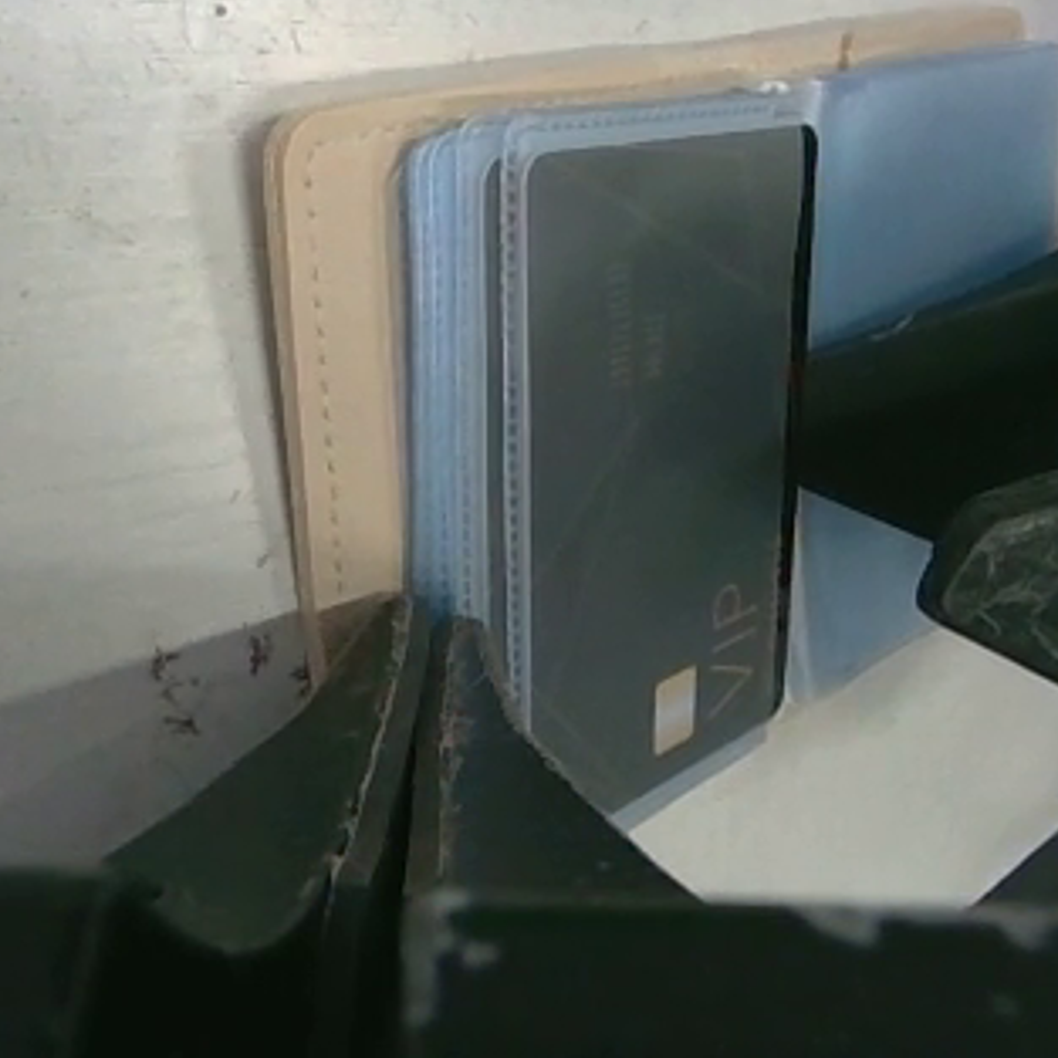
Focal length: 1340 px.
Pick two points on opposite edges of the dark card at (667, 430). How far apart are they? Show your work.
Physical size ≈ 8.4 cm
Endpoints: (667, 140), (667, 779)
Size in pixels = 779 − 140 = 639 px
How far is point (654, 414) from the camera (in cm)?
16.3
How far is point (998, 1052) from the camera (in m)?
0.032
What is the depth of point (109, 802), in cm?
13.1
